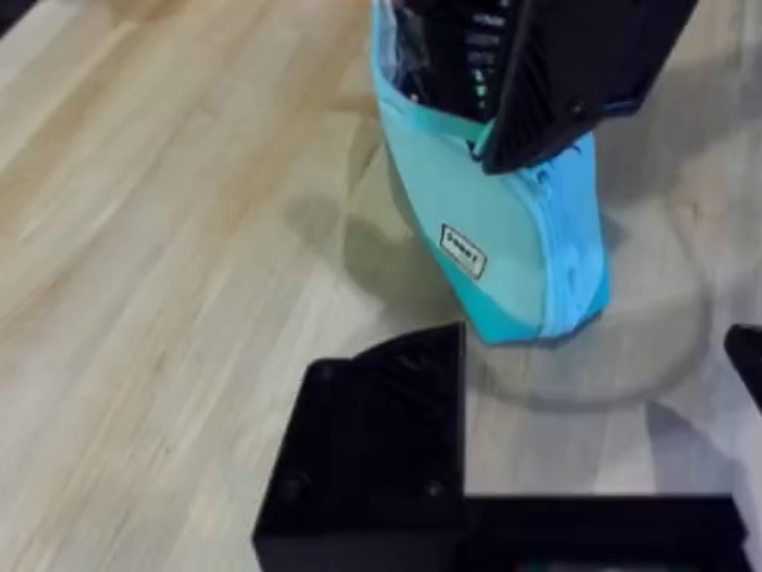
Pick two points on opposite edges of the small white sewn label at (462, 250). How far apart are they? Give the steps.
Physical span ≈ 2.8 cm
Edge pixels: (442, 230), (482, 271)
Apparent span = √((482 − 442)² + (271 − 230)²) = 57 px
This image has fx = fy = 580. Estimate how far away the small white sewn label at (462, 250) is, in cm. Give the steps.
Depth = focal length × physical span ÷ apparent span = 580 × 2.8 ÷ 57 = 28.5 cm
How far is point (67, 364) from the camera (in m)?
0.31
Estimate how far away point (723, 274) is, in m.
0.34
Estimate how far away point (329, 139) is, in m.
0.39
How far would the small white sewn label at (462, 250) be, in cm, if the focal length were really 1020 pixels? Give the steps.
Depth = focal length × physical span ÷ apparent span = 1020 × 2.8 ÷ 57 = 50.1 cm
